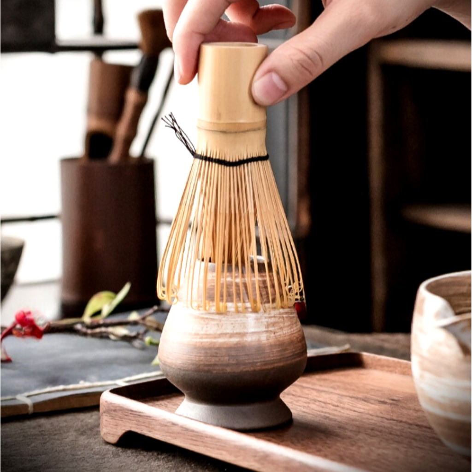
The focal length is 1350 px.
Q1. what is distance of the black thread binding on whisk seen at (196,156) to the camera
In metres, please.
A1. It's 0.520 metres away.

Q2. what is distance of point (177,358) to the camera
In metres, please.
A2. It's 0.512 metres away.

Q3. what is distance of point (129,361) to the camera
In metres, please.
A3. It's 0.672 metres away.

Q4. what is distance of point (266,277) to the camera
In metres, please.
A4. It's 0.520 metres away.

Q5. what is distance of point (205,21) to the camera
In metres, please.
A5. It's 0.521 metres away.

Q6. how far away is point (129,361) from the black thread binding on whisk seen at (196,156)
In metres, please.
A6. Straight line: 0.182 metres.

